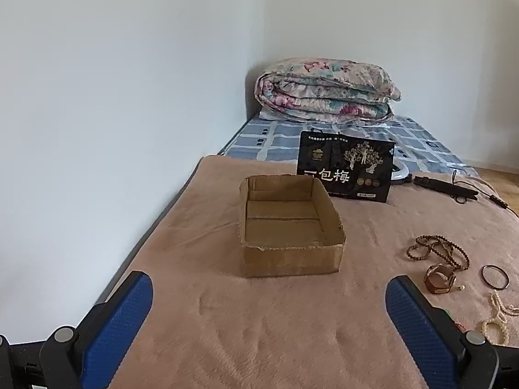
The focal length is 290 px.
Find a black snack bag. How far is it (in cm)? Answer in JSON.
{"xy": [353, 167], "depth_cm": 66.8}
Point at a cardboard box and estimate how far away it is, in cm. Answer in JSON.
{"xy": [291, 231], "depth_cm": 55.5}
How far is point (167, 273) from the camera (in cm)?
44.8
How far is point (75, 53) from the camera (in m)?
0.289
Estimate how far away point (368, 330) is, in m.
0.351
